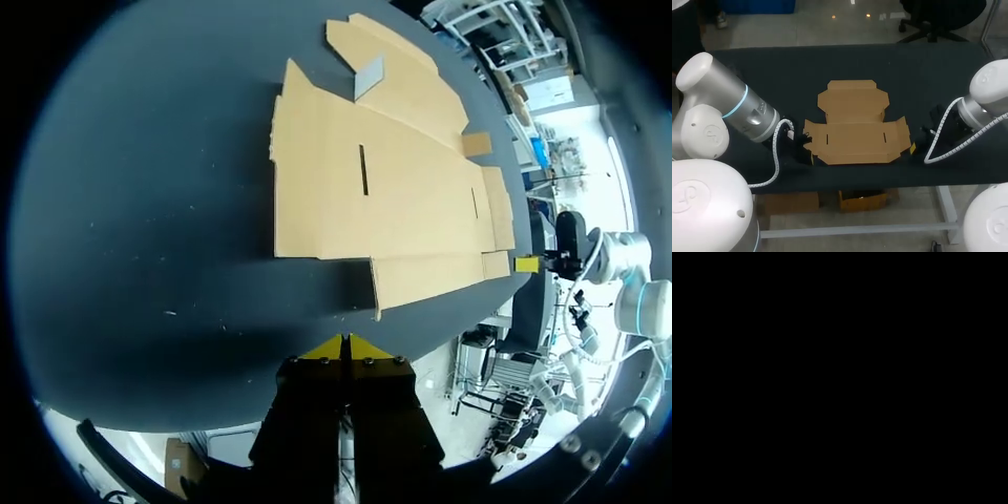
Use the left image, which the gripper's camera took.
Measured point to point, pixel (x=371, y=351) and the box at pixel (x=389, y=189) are 5 inches apart.
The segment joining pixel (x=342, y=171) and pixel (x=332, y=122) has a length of 2 inches.
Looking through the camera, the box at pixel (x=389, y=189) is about 7 inches away.
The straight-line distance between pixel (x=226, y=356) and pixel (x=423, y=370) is 62 inches.
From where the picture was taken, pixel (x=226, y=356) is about 4 inches away.
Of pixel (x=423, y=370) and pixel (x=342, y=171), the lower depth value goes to pixel (x=342, y=171).
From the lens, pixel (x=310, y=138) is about 5 inches away.
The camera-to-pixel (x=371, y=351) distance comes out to 4 inches.
